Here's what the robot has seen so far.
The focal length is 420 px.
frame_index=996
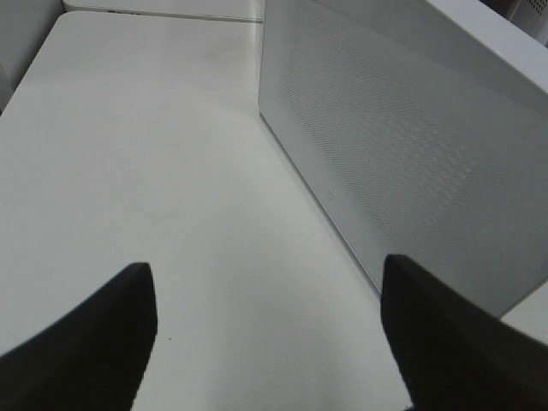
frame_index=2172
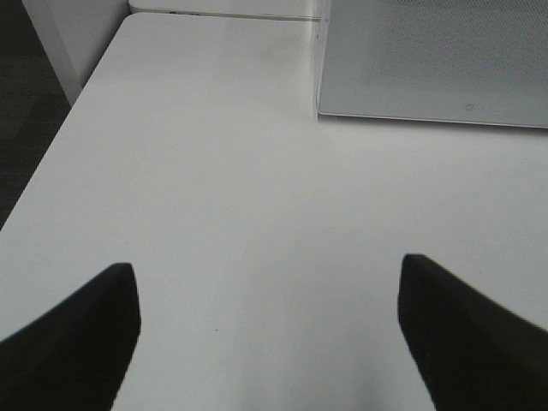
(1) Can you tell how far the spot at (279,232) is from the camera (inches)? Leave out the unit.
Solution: 16.6
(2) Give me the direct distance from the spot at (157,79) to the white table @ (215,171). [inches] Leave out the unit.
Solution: 7.9
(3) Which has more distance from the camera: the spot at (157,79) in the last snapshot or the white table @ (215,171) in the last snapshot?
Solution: spot at (157,79) in the last snapshot
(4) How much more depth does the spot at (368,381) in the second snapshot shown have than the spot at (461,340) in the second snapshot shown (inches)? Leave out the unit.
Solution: 9.4
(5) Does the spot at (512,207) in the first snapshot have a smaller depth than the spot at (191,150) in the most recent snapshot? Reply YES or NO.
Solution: YES
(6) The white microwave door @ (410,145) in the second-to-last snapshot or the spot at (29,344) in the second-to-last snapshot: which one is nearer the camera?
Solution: spot at (29,344) in the second-to-last snapshot
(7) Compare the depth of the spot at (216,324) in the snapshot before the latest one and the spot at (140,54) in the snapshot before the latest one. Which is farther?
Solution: spot at (140,54) in the snapshot before the latest one
